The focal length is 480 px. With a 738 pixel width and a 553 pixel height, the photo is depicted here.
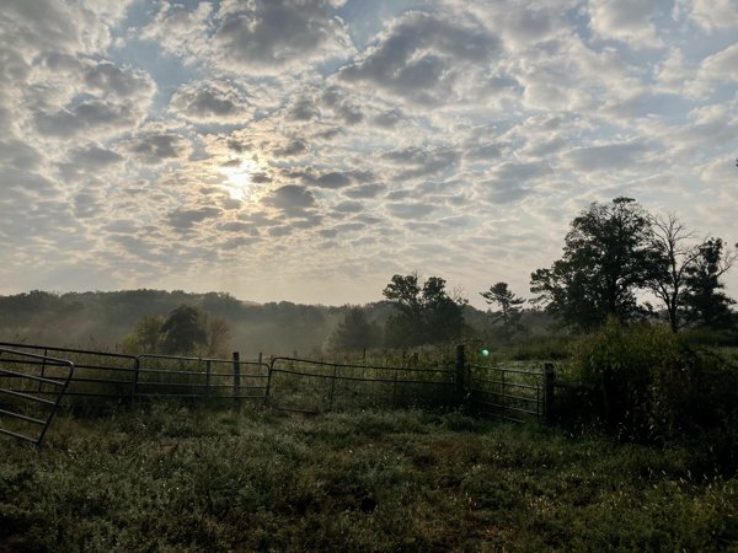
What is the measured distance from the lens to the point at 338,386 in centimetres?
1952

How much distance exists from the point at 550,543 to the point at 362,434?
6.91m

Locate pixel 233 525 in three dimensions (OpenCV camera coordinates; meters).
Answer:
(-1.87, 3.43, 6.64)

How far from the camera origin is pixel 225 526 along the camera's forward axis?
646 centimetres

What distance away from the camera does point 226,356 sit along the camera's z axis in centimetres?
6062

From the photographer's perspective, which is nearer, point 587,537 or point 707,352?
point 587,537

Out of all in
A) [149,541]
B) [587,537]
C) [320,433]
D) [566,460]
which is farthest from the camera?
[320,433]

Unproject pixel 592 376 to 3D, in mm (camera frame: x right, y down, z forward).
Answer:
(6203, 2785, 13406)

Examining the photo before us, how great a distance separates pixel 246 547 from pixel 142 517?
1380 millimetres

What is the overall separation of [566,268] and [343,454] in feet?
128

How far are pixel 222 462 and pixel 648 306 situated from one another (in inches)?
1741

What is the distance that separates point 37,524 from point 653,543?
7.74 metres

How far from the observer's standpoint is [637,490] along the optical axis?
8.28m

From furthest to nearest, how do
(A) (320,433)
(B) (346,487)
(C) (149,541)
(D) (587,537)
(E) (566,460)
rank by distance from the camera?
(A) (320,433) → (E) (566,460) → (B) (346,487) → (D) (587,537) → (C) (149,541)

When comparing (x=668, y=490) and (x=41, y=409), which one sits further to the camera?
(x=41, y=409)

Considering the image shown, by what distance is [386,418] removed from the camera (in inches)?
572

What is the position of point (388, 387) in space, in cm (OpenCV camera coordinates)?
(72, 422, 1828)

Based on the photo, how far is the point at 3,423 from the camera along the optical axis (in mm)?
10094

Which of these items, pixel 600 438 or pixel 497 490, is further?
pixel 600 438

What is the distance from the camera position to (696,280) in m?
45.2

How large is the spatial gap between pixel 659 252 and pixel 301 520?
4638 cm

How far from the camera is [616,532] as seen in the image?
666cm

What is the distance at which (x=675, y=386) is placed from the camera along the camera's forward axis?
10.6 m
